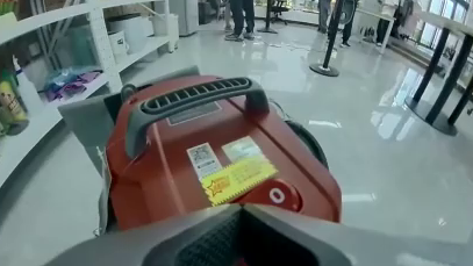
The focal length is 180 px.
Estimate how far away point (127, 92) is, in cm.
20.3
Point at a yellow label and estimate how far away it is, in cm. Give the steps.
Pixel: (235, 179)
Edge pixels: (232, 164), (245, 190)
Apparent size = √((245 - 232)² + (190 - 164)²) = 29 px
Physical size ≈ 2.2 cm
Depth = focal length × physical size / apparent size = 180 × 2.2 / 29 = 13.7 cm
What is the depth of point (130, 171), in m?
0.12
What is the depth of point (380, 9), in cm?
348.3
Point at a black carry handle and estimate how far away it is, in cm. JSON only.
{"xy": [155, 109], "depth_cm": 11.8}
